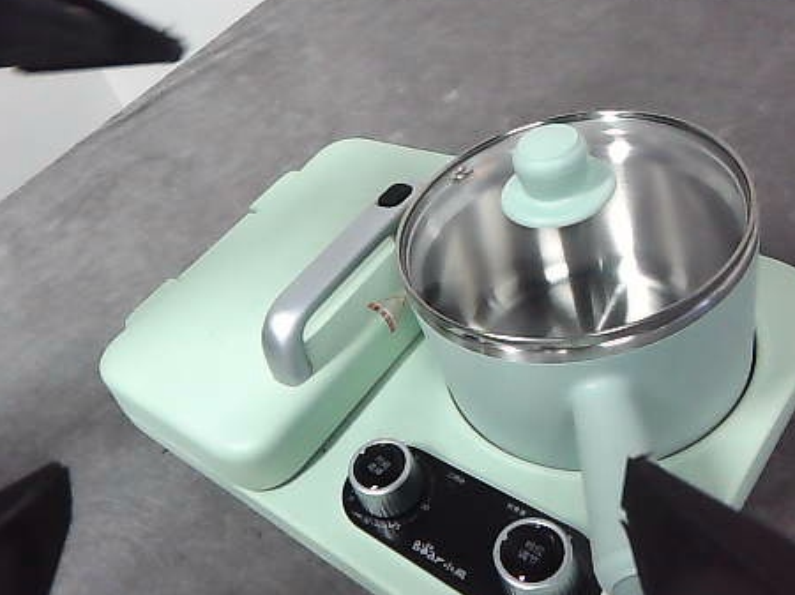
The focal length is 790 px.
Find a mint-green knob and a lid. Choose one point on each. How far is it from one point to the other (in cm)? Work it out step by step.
Mint-green knob: pixel (557, 188), depth ≈ 33.3 cm
Lid: pixel (582, 235), depth ≈ 34.4 cm
Offset in the image plane ≈ 2.3 cm
Depth offset = 34.4 - 33.3 = 1.1 cm
Straight-line distance = √(offset in the image plane² + depth offset²) = √(2.3² + 1.1²) = 2.5 cm
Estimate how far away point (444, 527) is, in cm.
37.1
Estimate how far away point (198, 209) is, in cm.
76.0
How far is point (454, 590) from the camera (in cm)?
35.0
